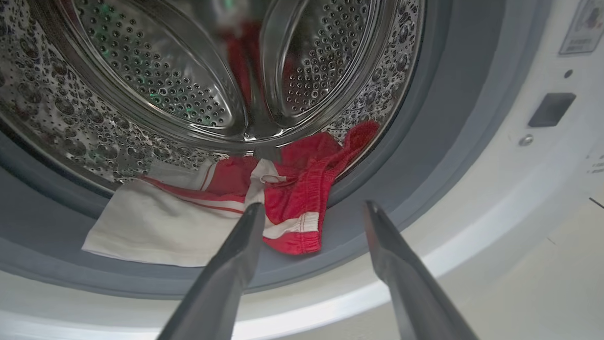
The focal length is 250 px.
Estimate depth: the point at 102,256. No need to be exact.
0.17 m
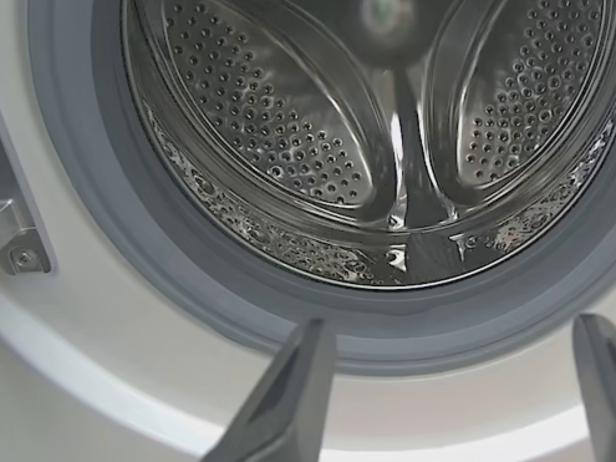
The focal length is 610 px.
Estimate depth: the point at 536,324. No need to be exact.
0.36 m
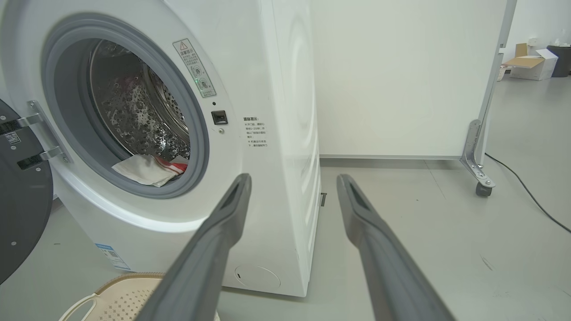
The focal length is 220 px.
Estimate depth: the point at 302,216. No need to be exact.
0.47 m
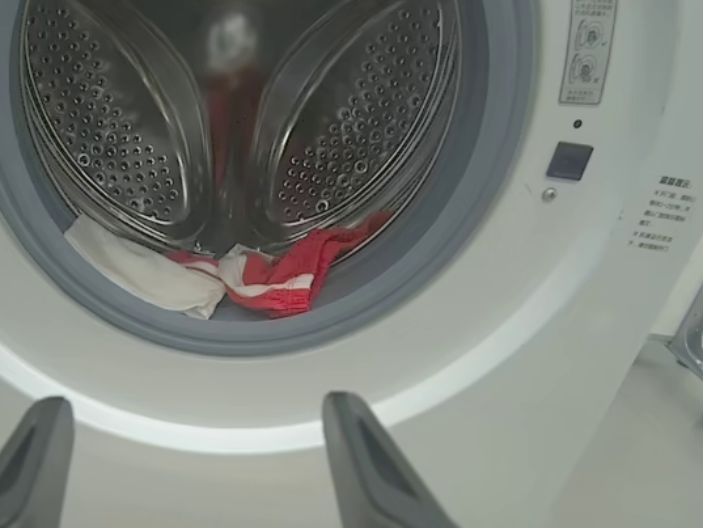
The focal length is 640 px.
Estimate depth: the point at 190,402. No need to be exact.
0.46 m
